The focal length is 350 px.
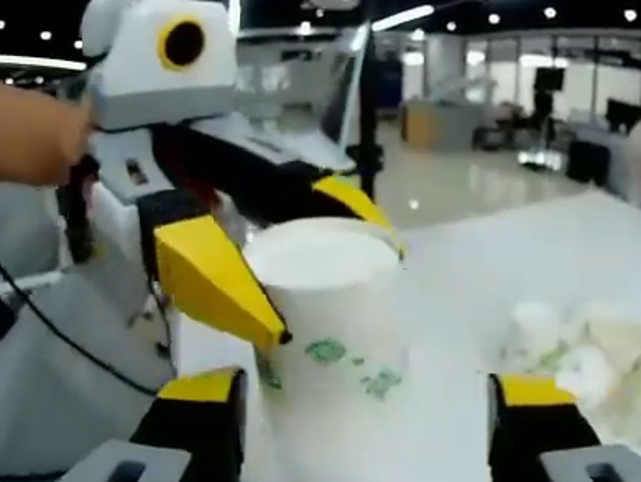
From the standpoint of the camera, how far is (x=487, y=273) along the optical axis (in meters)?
0.53

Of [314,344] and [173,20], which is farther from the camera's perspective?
[173,20]

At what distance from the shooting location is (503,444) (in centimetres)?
6.7

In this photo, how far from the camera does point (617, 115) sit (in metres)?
3.23

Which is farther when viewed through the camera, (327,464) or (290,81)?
(290,81)

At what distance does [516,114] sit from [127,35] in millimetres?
5874

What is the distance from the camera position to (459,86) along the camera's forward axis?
4.95m

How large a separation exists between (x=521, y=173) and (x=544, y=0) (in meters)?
2.90

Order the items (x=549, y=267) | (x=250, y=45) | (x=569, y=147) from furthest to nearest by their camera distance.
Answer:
(x=250, y=45) → (x=569, y=147) → (x=549, y=267)

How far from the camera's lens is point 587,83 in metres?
3.80

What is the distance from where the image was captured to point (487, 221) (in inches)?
28.32

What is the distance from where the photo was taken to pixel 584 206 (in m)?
0.78

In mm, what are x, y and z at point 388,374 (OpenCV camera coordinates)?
(22, 45, 109)

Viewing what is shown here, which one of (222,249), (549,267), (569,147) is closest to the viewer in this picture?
(222,249)

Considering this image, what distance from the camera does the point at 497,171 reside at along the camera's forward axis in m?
4.20

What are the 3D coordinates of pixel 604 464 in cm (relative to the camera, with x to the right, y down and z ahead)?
(5.7, 5.0, 4.3)

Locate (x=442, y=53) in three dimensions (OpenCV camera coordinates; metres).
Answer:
(1.967, -3.108, 4.910)

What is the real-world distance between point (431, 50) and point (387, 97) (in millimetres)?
1165

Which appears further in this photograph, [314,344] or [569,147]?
[569,147]

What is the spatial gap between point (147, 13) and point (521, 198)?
3.92m

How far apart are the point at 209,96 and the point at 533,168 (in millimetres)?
5192

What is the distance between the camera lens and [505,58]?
4.46 metres

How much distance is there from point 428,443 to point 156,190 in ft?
0.98
